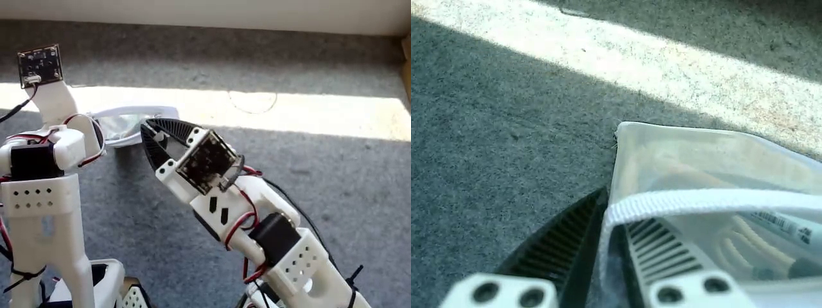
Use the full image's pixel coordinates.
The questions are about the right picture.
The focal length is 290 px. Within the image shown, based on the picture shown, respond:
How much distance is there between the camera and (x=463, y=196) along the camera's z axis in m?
0.270

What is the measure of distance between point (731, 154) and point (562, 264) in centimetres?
22.7

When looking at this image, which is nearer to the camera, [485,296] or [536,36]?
[485,296]

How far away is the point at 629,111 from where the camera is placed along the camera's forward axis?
29.0cm

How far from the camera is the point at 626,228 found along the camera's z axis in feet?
0.348

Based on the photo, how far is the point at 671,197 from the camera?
11.0 centimetres

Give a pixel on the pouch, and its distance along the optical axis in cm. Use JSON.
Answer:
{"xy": [700, 161], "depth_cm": 27.1}

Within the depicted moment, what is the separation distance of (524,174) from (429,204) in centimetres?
8.9

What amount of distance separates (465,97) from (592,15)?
15.3 centimetres

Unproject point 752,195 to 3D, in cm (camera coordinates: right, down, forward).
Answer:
(5.2, 1.6, 10.9)

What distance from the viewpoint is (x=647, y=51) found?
11.89 inches

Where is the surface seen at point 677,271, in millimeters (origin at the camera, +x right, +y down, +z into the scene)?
(18, 34, 85)

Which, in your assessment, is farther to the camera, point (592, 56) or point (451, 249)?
point (592, 56)

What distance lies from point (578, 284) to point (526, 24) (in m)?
0.281

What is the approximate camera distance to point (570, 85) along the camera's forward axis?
29.1cm

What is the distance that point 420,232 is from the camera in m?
0.262

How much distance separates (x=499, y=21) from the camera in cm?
29.8

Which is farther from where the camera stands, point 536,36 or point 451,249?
point 536,36
